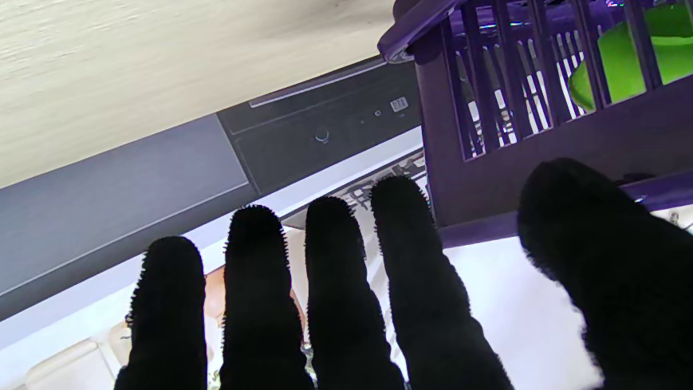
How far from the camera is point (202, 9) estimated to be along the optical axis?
0.882 ft

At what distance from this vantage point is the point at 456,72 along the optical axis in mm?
280

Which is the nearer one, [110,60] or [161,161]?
[110,60]

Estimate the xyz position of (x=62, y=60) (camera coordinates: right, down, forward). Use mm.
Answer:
(-165, -78, 252)

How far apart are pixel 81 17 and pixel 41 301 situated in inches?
14.09

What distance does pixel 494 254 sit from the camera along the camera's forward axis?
2.262ft

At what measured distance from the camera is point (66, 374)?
1.333 ft

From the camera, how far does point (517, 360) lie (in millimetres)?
679

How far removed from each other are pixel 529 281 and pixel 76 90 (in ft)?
2.180

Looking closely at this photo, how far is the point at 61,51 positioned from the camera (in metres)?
0.243

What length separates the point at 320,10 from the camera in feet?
1.137

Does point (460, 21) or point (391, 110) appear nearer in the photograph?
point (460, 21)

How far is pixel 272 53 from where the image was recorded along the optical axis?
38.9 centimetres

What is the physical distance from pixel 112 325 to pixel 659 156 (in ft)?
1.613

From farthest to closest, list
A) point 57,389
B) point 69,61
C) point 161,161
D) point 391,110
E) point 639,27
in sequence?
point 391,110, point 161,161, point 57,389, point 69,61, point 639,27

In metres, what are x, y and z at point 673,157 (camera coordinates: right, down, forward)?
(0.126, -0.014, 0.169)

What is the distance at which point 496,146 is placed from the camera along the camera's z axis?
25.2 centimetres

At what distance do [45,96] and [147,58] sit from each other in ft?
0.230

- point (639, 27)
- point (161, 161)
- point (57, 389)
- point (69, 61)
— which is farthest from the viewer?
point (161, 161)

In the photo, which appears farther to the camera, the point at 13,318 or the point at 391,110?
the point at 391,110

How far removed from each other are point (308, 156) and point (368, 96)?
0.423ft

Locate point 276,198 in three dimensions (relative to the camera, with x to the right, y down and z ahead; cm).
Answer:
(-8.8, 0.5, 54.4)

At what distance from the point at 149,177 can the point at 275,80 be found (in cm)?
18.1
